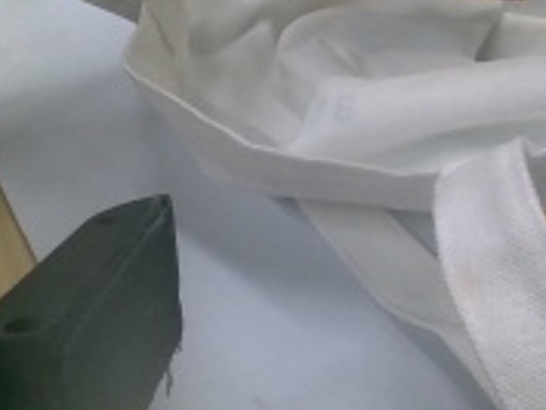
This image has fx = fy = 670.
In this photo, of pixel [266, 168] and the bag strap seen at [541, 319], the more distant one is pixel [266, 168].
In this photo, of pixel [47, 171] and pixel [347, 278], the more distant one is pixel [47, 171].
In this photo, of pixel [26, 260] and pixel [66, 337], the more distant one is pixel [26, 260].
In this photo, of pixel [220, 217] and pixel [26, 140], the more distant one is pixel [26, 140].
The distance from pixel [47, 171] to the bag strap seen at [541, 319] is 27.3 cm.
